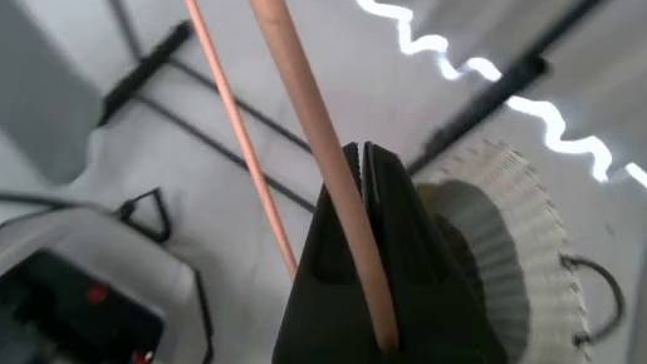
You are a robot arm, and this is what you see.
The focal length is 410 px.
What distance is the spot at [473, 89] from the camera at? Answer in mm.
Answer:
1315 mm
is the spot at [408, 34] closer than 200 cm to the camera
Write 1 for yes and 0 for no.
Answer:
1
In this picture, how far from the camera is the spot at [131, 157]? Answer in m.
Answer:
1.077 m
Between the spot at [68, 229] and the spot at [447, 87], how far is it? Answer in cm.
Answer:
111.2 cm
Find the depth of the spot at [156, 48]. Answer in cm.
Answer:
113.7 cm
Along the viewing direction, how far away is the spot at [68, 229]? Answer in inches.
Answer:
30.8 in
